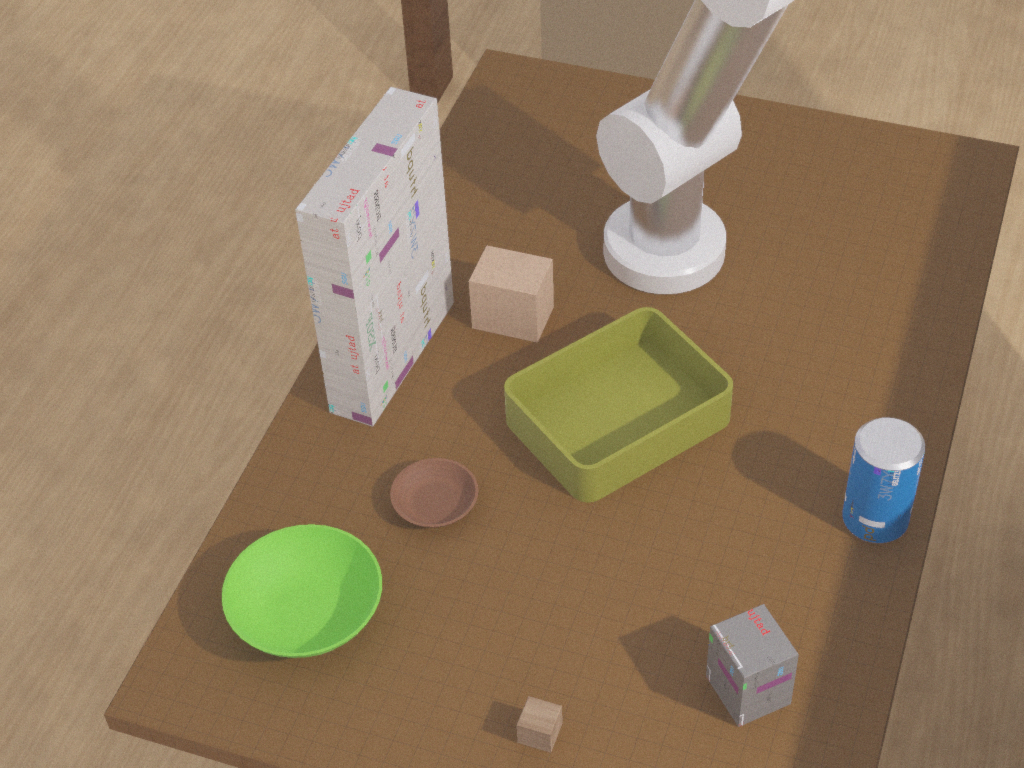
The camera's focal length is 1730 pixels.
pixel (x=170, y=584) distance from lens (m) = 2.47
camera-to-can located at (x=883, y=479) distance (m) = 1.64
line length the bin located at (x=617, y=403) to the box located at (x=751, y=665) (m) = 0.41
distance camera to the bowl located at (x=302, y=590) (m) = 1.70
pixel (x=324, y=357) camera depth (m) = 1.79
the bin located at (x=617, y=403) depth from viewpoint (m) = 1.85
